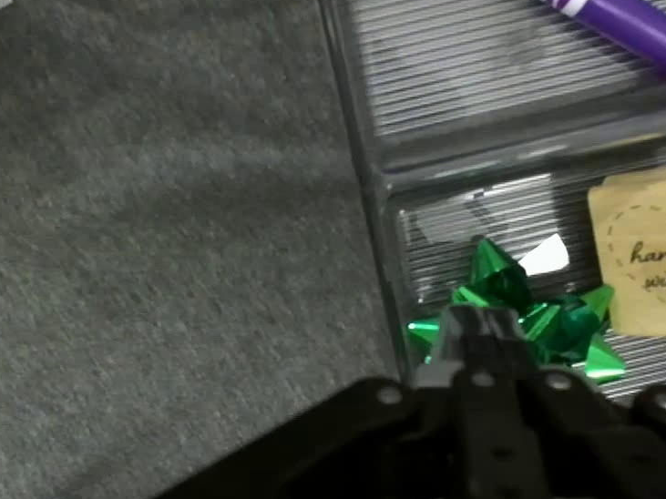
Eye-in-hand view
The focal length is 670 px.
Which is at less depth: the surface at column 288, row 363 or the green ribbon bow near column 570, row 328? the green ribbon bow near column 570, row 328
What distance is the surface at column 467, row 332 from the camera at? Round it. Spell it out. fifteen centimetres
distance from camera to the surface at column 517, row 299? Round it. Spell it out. twenty-two centimetres
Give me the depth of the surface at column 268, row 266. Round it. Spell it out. twenty-three centimetres
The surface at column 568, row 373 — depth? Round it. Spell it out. twelve centimetres
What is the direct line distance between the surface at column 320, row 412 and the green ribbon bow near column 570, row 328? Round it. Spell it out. twelve centimetres
